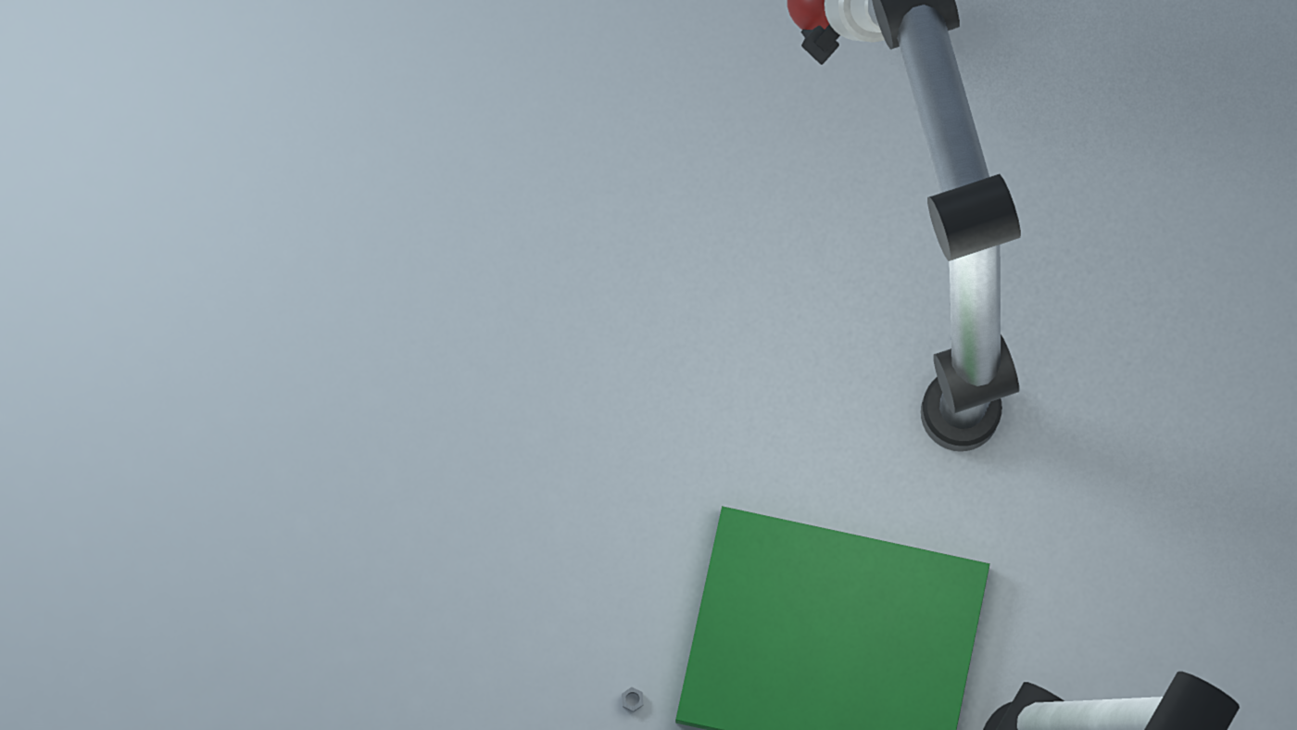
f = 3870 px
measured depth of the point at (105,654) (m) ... 3.55
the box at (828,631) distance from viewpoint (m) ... 3.53
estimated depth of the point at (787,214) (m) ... 3.64
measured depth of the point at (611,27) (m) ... 3.68
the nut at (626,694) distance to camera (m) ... 3.54
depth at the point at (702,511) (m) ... 3.58
